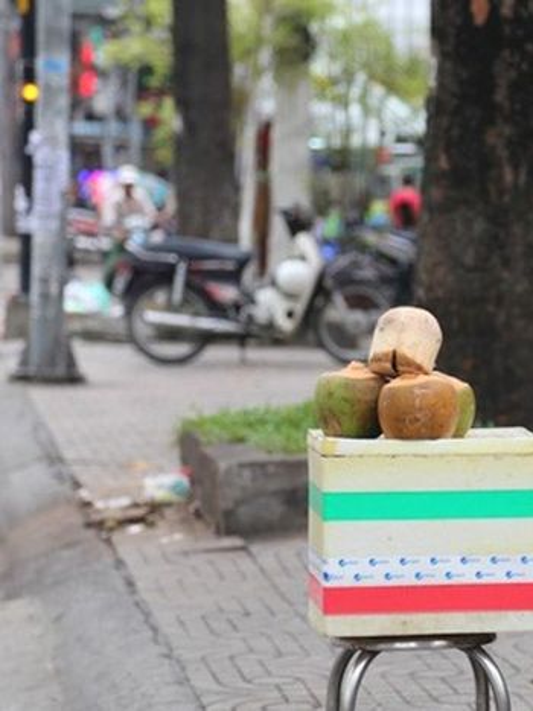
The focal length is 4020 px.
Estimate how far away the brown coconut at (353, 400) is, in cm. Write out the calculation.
Edges: (352, 362), (352, 438)
Physical size ≈ 18.2 cm
Apparent size = 438 − 362 = 76 px
Distance from the camera = focal length × physical size / apparent size = 4020 × 18.2 / 76 = 962.7 cm
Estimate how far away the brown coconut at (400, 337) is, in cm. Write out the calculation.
Edges: (370, 342), (442, 341)
Physical size ≈ 17.5 cm
Apparent size = √((442 − 370)² + (342 − 341)²) = 72 px
Distance from the camera = focal length × physical size / apparent size = 4020 × 17.5 / 72 = 977.1 cm
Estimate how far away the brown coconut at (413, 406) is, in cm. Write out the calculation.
Edges: (378, 406), (459, 406)
Physical size ≈ 18.6 cm
Apparent size = 459 − 378 = 81 px
Distance from the camera = focal length × physical size / apparent size = 4020 × 18.6 / 81 = 923.1 cm
